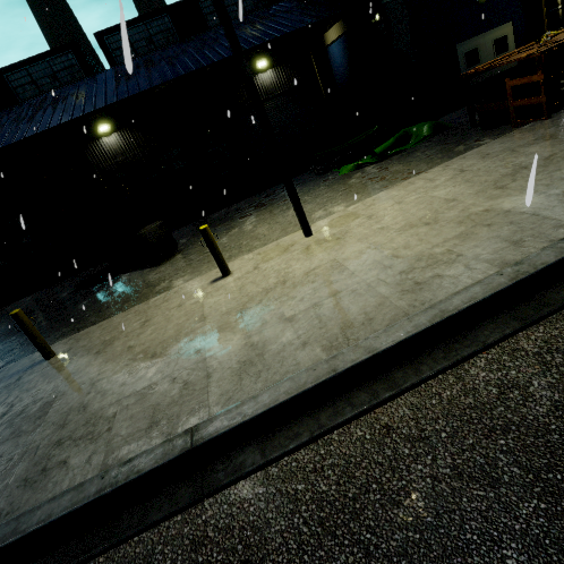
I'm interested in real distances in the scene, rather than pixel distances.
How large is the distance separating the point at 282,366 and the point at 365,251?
286 cm

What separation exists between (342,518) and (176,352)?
367 cm

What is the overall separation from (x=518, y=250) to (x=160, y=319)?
244 inches

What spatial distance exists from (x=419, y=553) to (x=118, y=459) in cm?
320

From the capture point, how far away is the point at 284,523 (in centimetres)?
309

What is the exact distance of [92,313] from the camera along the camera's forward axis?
1002cm

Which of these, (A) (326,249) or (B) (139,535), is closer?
(B) (139,535)

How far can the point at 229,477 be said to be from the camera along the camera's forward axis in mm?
3616

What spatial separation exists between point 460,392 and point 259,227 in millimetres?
8557

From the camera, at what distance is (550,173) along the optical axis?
20.3ft

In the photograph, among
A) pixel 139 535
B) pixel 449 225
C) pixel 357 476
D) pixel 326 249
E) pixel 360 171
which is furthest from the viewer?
pixel 360 171

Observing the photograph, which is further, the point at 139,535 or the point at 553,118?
the point at 553,118

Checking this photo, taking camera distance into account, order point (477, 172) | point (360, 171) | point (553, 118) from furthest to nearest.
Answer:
point (360, 171) → point (553, 118) → point (477, 172)

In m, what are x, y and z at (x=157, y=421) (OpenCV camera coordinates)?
(-1.48, 1.66, 4.48)

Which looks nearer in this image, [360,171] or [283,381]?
[283,381]

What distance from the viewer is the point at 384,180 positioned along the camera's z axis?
10.4 meters

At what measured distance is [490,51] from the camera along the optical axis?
1571cm

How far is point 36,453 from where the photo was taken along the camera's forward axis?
4904mm

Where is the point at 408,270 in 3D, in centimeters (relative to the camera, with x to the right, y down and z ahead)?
(185, -19, 526)

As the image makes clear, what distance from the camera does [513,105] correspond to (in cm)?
974

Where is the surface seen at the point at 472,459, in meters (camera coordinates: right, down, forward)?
(1.51, 1.39, 2.92)

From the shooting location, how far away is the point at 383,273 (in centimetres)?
545

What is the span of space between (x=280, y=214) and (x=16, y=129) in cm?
1249
